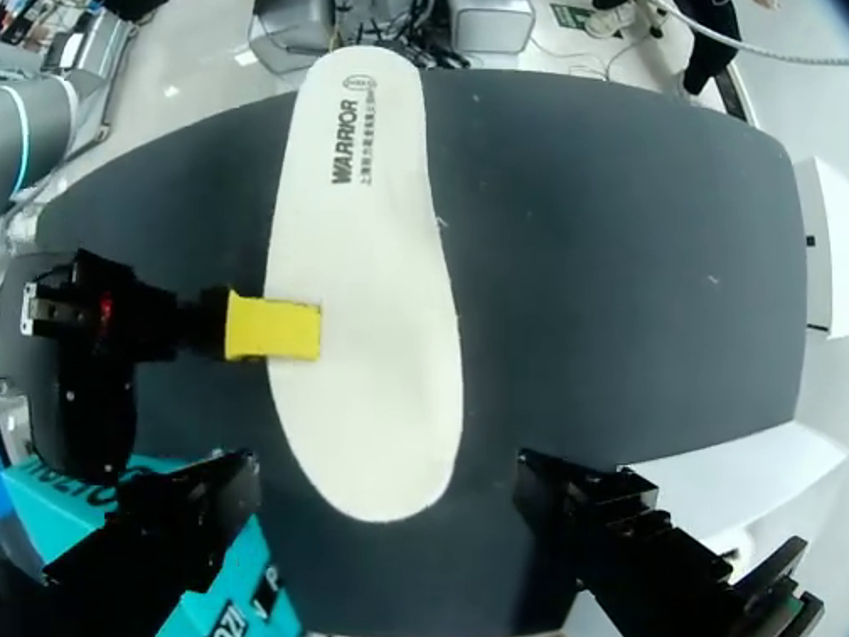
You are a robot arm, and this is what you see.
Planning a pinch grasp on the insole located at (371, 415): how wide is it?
About 7.9 centimeters.
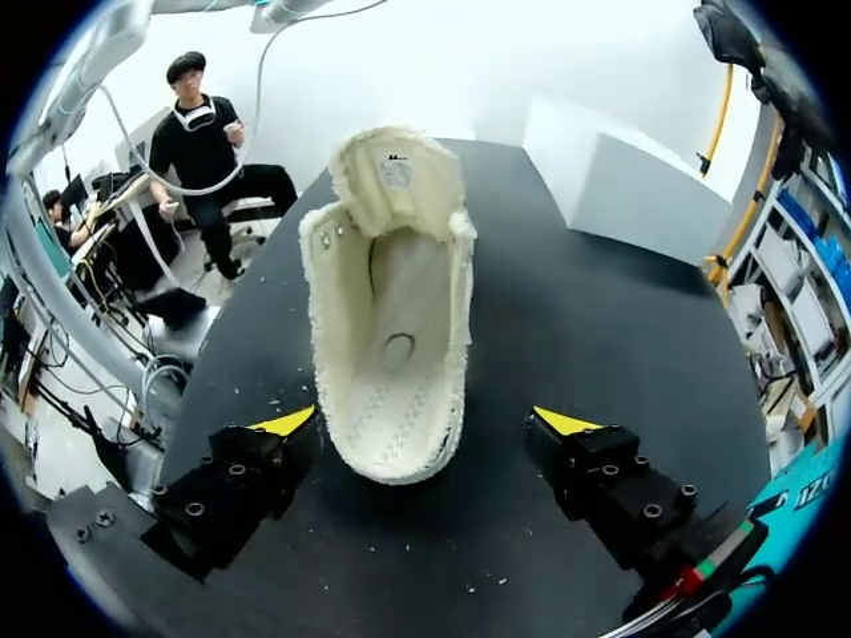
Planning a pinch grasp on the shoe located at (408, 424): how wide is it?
About 8.3 centimeters.
